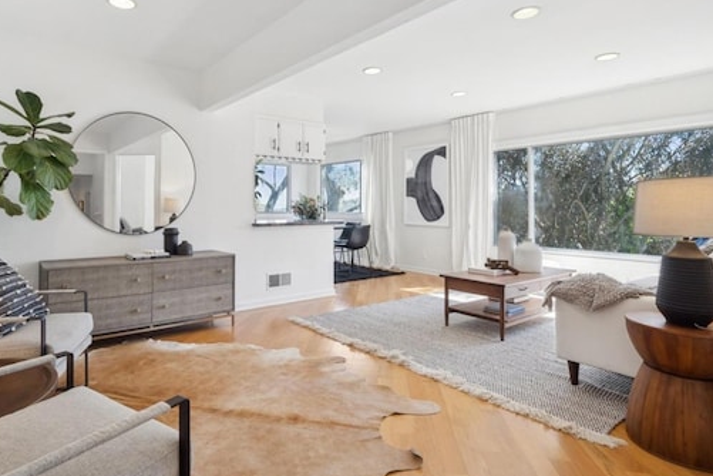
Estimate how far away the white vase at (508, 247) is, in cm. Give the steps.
Edge pixels: (508, 229), (505, 260)
Physical size ≈ 29.5 cm
Size in the image = sqrt((508 - 505)^2 + (260 - 229)^2) = 31 px
Focal length ≈ 410 px
Distance = focal length * physical size / size in the image = 410 * 29.5 / 31 = 390.2 cm
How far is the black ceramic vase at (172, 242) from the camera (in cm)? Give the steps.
Edge pixels: (171, 226), (171, 255)
Physical size ≈ 25.4 cm
Size in the image = 255 - 226 = 29 px
Distance = focal length * physical size / size in the image = 410 * 25.4 / 29 = 359.1 cm
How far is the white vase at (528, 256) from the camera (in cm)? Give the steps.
Edge pixels: (528, 240), (528, 273)
Physical size ≈ 29.1 cm
Size in the image = 273 - 240 = 33 px
Distance = focal length * physical size / size in the image = 410 * 29.1 / 33 = 361.5 cm
